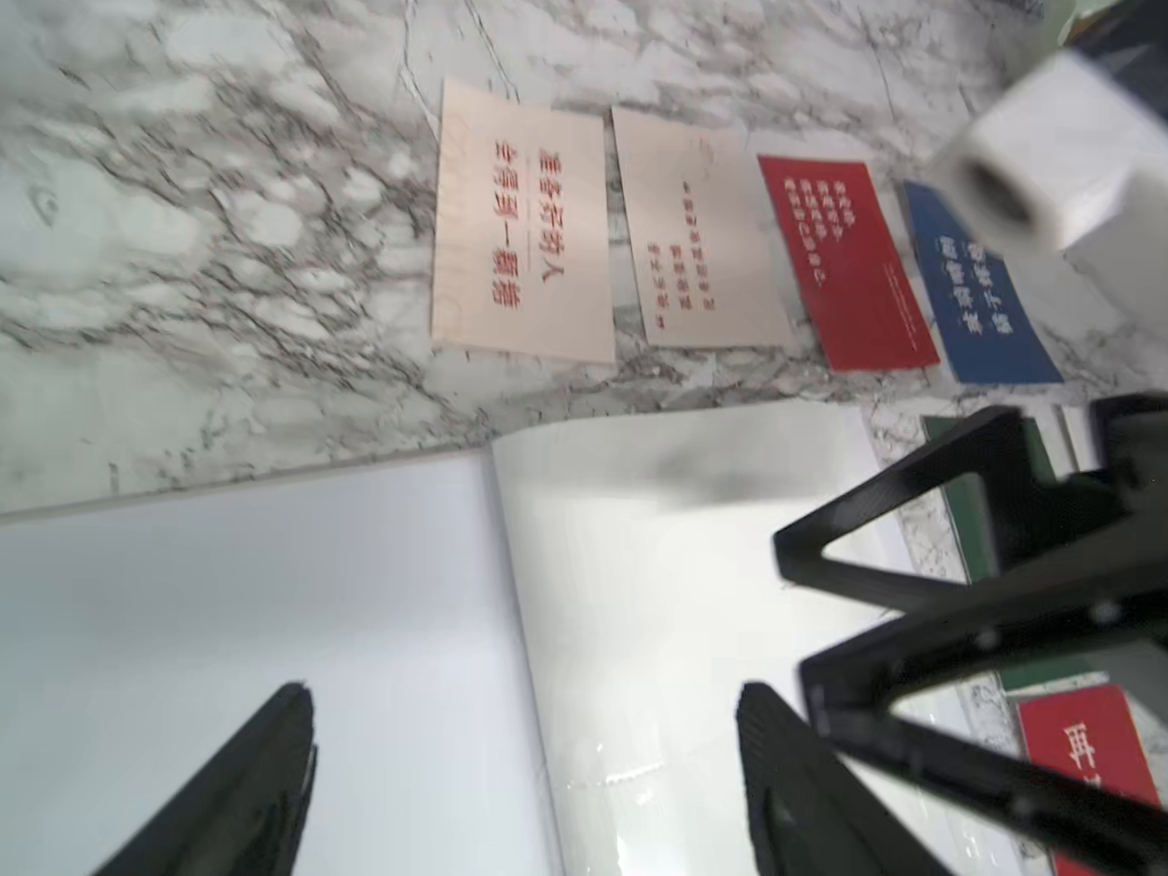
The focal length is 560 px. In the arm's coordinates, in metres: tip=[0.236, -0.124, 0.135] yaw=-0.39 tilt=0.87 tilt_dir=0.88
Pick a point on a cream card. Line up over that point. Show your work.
Cream card: pixel (522, 199)
Where the gripper would land: (409, 658)
Error right in the picture: about 0.046 m
Error up in the picture: about 0.198 m
Picture right, in the arm's axes = (cos(yaw), sin(yaw)) = (cos(-0.39), sin(-0.39)) = (0.925, -0.380)
Picture up, in the arm's axes = (-sin(yaw), cos(yaw)) = (0.380, 0.925)
Move = error right * picture right + error up * picture up = 0.046 * (0.925, -0.380) + 0.198 * (0.380, 0.925) = (0.118, 0.166) m
Goal = tip + move = (0.236, -0.124) + (0.118, 0.166) = (0.354, 0.042) m
Distance to move = sqrt(0.118^2 + 0.166^2) = 0.204 m
Already lined up (within 0.02 m)? 0.204 >= 0.02, so no
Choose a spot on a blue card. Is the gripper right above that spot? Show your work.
Blue card: pixel (993, 348)
Where the gripper would land: (409, 658)
Error right in the picture: about 0.364 m
Error up in the picture: about 0.164 m
Picture right, in the arm's axes = (cos(yaw), sin(yaw)) = (cos(-0.39), sin(-0.39)) = (0.925, -0.380)
Picture up, in the arm's axes = (-sin(yaw), cos(yaw)) = (0.380, 0.925)
Move = error right * picture right + error up * picture up = 0.364 * (0.925, -0.380) + 0.164 * (0.380, 0.925) = (0.399, 0.013) m
Goal = tip + move = (0.236, -0.124) + (0.399, 0.013) = (0.635, -0.111) m
Distance to move = sqrt(0.399^2 + 0.013^2) = 0.399 m
Lined up (within 0.02 m)? 0.399 >= 0.02, so no
